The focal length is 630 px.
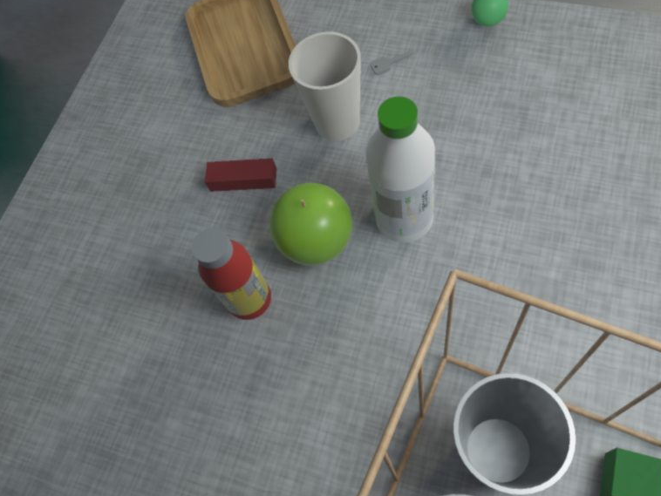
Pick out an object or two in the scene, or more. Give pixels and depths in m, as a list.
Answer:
- bottle [401, 172]: 0.501 m
- ball [489, 7]: 0.677 m
- cube [634, 480]: 0.466 m

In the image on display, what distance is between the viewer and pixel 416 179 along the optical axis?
20.05 inches

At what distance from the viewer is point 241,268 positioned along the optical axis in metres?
0.522

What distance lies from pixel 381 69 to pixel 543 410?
1.346 feet

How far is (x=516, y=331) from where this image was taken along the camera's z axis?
1.370 feet

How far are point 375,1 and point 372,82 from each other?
120 mm

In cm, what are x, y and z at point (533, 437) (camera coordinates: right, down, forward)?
(16.1, 15.1, 50.1)

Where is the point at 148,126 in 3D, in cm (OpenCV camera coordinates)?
(-20.6, -13.7, 71.5)

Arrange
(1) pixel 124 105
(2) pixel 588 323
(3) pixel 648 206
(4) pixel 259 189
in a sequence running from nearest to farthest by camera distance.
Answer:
(2) pixel 588 323 < (3) pixel 648 206 < (4) pixel 259 189 < (1) pixel 124 105

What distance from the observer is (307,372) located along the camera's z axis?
0.571 m

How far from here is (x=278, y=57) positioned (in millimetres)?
728

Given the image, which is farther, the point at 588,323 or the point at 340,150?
the point at 340,150

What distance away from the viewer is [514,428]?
0.523 meters

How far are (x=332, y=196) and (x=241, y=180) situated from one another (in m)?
0.120

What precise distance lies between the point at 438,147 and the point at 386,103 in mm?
188

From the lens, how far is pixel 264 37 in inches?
29.30

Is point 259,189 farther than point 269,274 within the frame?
Yes

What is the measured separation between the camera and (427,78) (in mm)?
691
